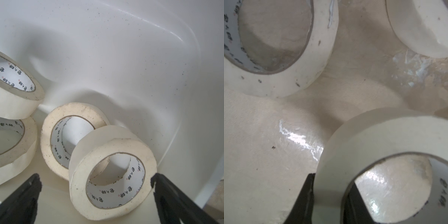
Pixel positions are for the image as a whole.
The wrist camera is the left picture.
Check: the tilted roll at [112, 174] lies to the left of the end effector?
=> No.
Would a 52 mm advance of the TCP along its approach vector fall short of the tilted roll at [112, 174]?
=> Yes.
